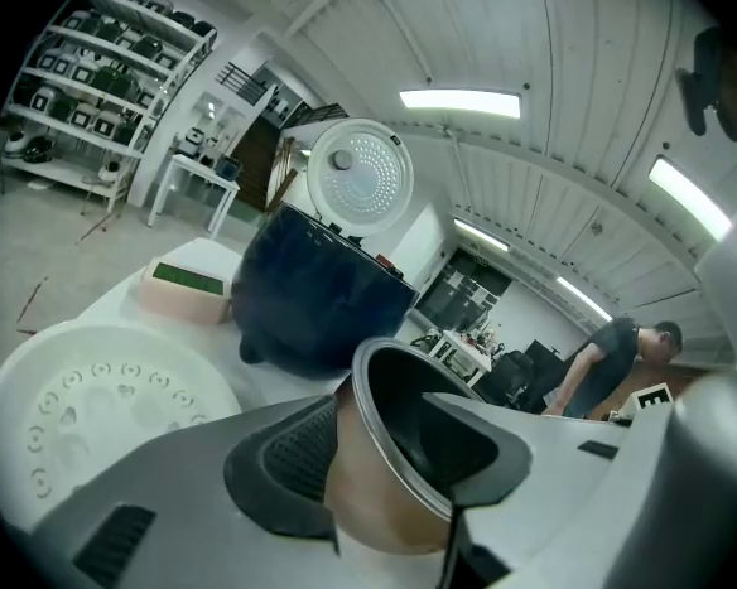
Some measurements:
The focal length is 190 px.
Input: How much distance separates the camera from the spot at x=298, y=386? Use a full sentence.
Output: The range from the camera to the spot at x=298, y=386 is 26.2 centimeters.
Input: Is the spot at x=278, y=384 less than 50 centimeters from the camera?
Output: Yep
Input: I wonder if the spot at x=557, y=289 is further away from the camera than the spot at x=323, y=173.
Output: Yep
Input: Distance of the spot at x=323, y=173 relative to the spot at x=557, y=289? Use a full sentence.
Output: The straight-line distance between the spot at x=557, y=289 and the spot at x=323, y=173 is 478.0 centimeters.
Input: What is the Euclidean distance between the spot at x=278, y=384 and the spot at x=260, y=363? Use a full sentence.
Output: The spot at x=260, y=363 lies at a distance from the spot at x=278, y=384 of about 4.0 centimeters.
